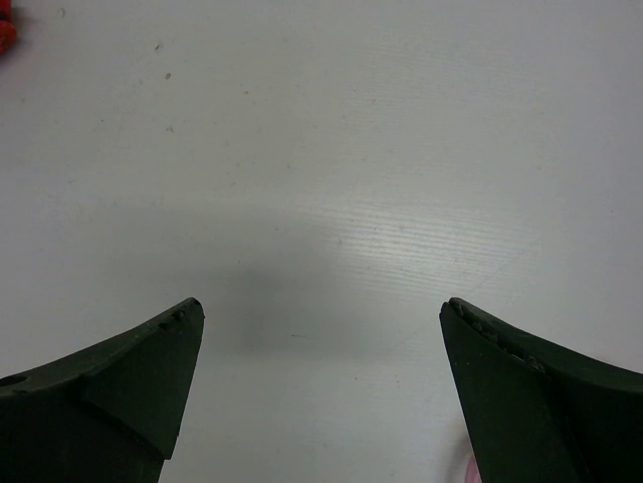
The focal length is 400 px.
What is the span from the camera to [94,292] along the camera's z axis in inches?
13.16

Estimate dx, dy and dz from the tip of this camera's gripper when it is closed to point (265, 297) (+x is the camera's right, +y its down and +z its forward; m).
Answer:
(-0.051, 0.020, 0.187)

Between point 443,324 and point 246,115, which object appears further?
point 246,115

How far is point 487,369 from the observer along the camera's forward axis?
0.106 meters

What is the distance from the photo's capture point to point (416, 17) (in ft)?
1.107

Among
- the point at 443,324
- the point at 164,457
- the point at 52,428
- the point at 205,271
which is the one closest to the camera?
the point at 52,428

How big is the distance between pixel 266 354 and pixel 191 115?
21.5cm

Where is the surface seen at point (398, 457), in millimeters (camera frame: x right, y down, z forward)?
(61, 182, 337)

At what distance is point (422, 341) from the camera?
0.337 meters

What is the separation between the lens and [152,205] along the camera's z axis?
33.5 cm

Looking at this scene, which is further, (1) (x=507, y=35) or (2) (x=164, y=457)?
(1) (x=507, y=35)

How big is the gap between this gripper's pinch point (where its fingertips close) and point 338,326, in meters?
0.193

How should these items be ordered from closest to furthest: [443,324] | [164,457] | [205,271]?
[164,457]
[443,324]
[205,271]

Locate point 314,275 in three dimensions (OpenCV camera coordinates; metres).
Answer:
(-0.011, 0.025, 0.336)

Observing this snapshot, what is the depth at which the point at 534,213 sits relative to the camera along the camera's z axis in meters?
0.338

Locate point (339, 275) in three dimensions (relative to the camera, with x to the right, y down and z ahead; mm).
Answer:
(10, 25, 336)

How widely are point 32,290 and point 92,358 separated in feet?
1.047

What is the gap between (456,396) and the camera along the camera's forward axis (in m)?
0.339

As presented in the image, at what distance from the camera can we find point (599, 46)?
1.117ft

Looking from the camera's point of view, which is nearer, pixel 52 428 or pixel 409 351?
pixel 52 428

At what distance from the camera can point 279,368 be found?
1.101ft

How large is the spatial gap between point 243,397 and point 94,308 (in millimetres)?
149

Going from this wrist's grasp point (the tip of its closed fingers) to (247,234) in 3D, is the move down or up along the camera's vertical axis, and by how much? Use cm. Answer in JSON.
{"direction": "up", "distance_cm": 3.3}

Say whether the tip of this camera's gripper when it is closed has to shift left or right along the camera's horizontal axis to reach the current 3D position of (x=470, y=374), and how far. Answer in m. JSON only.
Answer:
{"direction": "right", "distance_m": 0.045}

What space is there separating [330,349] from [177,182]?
194mm

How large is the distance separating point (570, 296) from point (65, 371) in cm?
37.0

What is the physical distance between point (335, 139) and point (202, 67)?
13.0cm
